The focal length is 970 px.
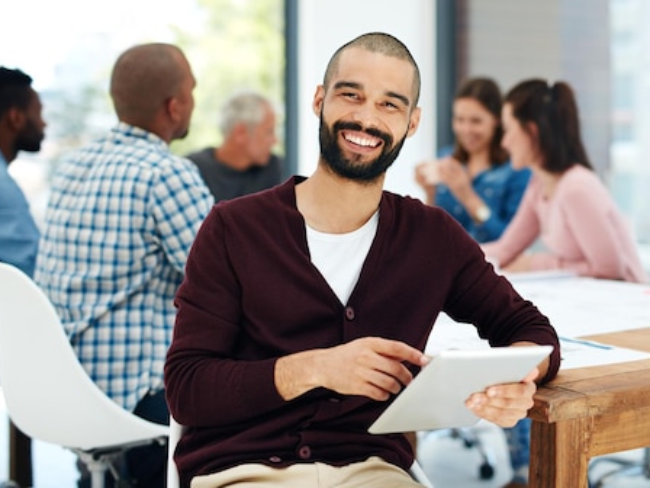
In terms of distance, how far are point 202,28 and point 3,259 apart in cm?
285

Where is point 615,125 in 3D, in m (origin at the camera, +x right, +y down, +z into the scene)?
(1.45, -0.59, 4.77)

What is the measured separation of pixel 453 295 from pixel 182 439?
0.50 metres

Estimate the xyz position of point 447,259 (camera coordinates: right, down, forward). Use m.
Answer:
(0.20, 0.03, 1.59)

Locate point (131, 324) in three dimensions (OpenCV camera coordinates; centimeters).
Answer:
(-45, 19, 225)

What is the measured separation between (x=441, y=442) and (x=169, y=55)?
2.01 m

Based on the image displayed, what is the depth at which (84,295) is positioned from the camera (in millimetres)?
2260

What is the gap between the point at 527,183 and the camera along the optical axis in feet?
12.1

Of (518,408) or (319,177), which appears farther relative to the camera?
(319,177)

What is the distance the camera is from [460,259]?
1606mm

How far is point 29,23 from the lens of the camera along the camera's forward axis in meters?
4.87

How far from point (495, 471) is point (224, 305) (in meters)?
2.15

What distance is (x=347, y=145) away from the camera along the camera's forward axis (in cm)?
156

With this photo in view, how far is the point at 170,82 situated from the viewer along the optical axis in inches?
96.1

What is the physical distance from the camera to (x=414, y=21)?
5.78 meters

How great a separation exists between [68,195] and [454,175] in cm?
168

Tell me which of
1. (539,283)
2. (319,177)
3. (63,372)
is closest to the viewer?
(319,177)

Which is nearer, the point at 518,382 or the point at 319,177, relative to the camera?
the point at 518,382

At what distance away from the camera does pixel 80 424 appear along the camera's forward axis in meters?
2.07

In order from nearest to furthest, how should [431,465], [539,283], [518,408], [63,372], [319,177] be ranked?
1. [518,408]
2. [319,177]
3. [63,372]
4. [539,283]
5. [431,465]

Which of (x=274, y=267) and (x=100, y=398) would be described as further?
(x=100, y=398)

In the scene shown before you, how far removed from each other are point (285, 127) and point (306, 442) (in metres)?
4.30

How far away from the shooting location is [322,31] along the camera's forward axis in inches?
215
